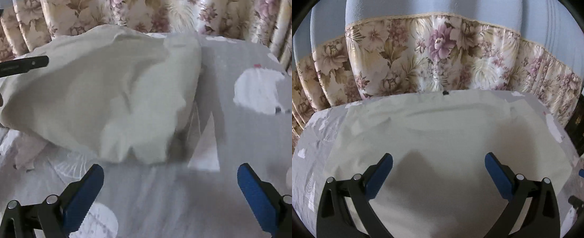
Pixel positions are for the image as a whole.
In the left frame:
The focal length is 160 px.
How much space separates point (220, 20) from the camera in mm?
385

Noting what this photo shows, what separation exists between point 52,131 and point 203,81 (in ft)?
0.747

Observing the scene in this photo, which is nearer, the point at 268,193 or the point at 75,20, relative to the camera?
the point at 268,193

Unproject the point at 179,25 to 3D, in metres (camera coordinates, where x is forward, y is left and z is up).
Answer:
(0.463, -0.097, 0.304)

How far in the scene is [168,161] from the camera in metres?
0.166

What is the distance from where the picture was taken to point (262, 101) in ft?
0.653

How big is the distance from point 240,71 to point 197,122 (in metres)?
0.151

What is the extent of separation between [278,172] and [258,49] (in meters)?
0.323

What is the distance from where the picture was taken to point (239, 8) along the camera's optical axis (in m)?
0.378

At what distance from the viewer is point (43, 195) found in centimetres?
15.1

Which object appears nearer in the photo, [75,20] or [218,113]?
[218,113]

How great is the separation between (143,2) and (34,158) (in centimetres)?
48.9

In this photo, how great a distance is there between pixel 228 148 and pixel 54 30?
2.011 feet

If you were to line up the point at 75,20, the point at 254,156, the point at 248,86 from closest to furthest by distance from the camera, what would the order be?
1. the point at 254,156
2. the point at 248,86
3. the point at 75,20

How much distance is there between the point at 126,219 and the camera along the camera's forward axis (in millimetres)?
130

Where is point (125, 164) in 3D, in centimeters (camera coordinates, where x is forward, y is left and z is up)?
(16.7, 2.2, -4.8)

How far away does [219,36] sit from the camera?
35.8cm

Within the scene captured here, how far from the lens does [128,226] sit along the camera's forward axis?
126 millimetres

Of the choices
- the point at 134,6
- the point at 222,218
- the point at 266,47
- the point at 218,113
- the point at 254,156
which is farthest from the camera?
the point at 134,6

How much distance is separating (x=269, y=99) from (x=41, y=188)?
34.5 centimetres

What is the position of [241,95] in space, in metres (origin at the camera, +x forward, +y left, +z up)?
(0.212, -0.141, 0.036)

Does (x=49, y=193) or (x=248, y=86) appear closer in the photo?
(x=49, y=193)

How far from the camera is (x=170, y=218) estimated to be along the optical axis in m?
0.128
